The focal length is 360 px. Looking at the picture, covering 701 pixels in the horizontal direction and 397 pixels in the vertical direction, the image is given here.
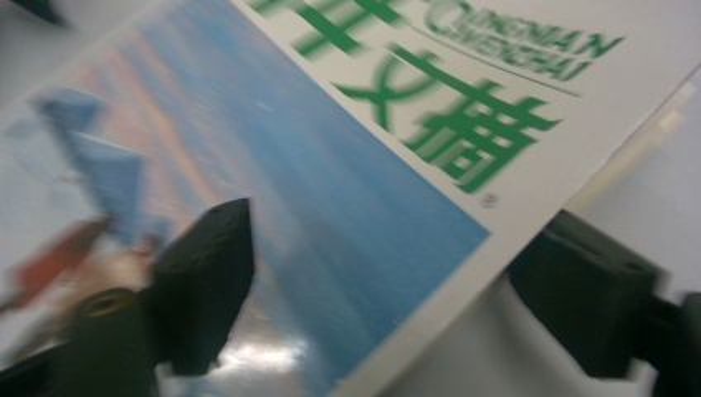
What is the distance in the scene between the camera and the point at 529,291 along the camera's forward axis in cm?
8.1

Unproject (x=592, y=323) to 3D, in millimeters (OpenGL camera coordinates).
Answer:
(45, -23, -66)

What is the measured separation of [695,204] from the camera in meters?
0.100

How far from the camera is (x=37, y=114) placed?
17.5 centimetres

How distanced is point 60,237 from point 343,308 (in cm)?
11.7

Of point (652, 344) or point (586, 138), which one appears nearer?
point (652, 344)

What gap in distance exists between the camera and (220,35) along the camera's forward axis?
0.168m

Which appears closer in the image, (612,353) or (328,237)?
(612,353)

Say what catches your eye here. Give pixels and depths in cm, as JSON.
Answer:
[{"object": "magazine", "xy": [331, 184], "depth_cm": 11.1}]

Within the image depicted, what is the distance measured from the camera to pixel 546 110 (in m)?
0.100

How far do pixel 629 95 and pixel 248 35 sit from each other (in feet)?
0.483

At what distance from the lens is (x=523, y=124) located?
0.326 ft

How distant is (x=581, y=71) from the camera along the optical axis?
0.342 ft

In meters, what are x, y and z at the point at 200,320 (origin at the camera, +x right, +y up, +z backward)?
(-0.028, -0.023, -0.067)

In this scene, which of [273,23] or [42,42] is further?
[42,42]

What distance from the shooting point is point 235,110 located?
15.0cm

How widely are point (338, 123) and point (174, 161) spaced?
0.238 feet

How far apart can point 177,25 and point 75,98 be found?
0.061 metres
